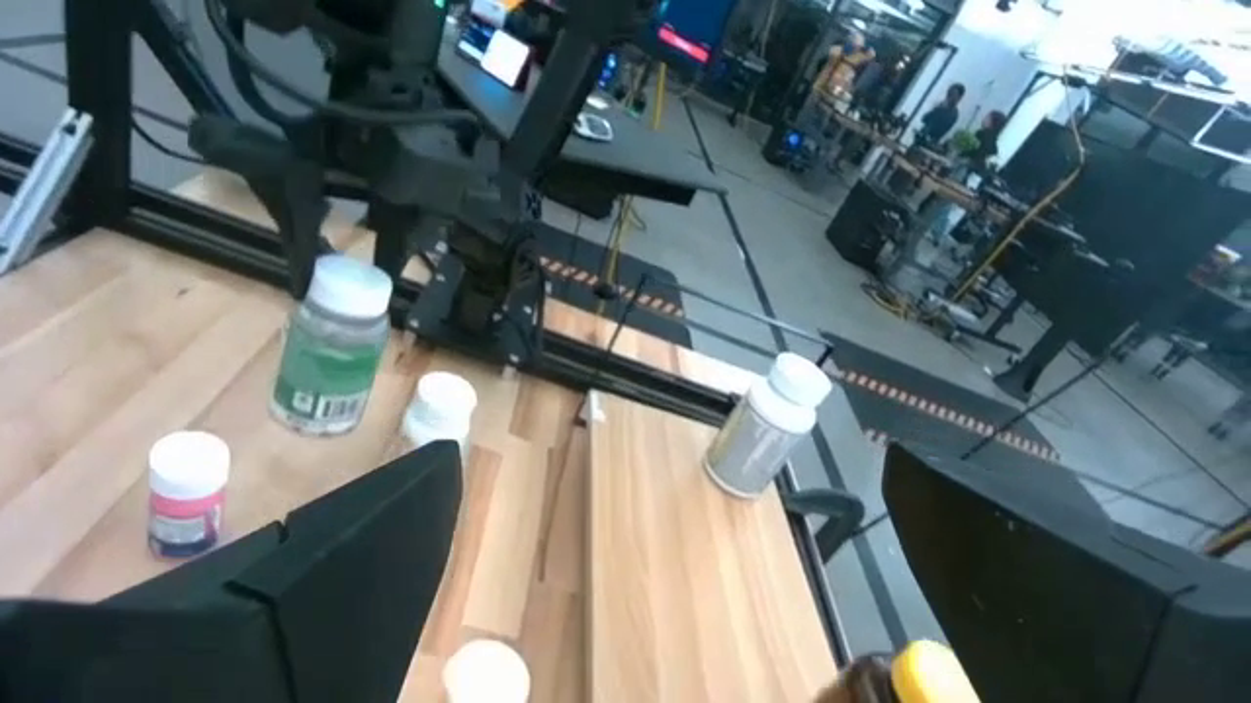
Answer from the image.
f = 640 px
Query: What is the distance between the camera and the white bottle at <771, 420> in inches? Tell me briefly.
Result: 21.6 in or so.
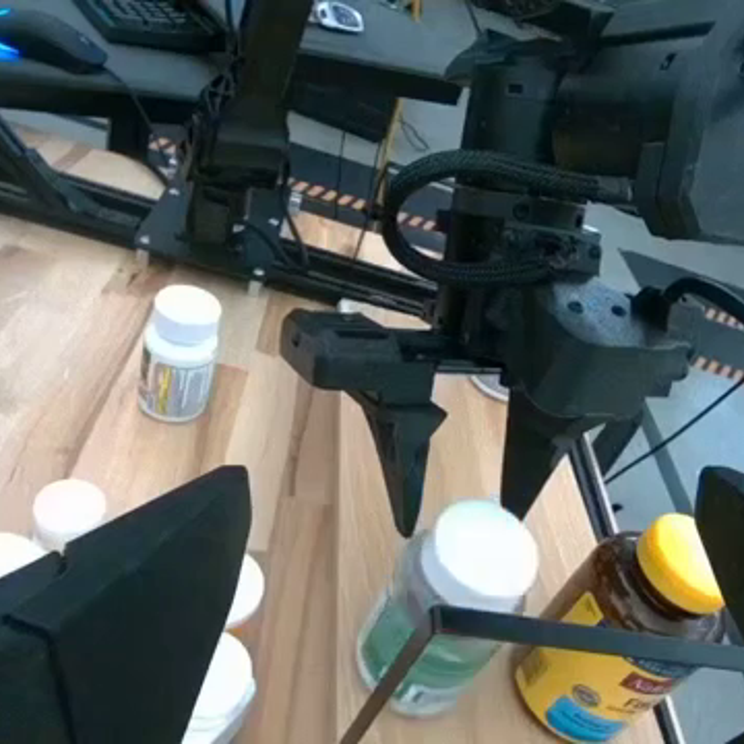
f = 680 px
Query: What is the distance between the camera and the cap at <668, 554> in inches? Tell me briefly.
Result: 12.2 in or so.
